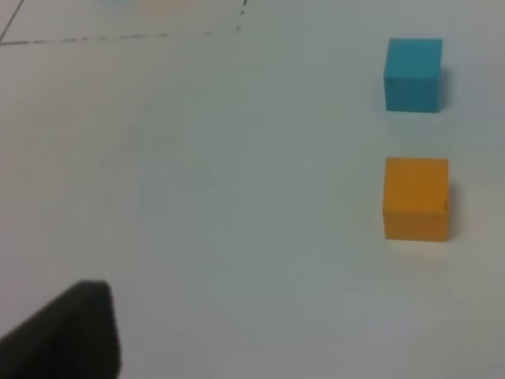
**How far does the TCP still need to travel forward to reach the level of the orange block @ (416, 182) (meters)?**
0.227

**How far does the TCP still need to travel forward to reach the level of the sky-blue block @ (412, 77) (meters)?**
0.299

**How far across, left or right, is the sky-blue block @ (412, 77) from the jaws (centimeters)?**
7.2 to the right

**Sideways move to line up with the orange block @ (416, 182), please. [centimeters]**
6.6 to the right

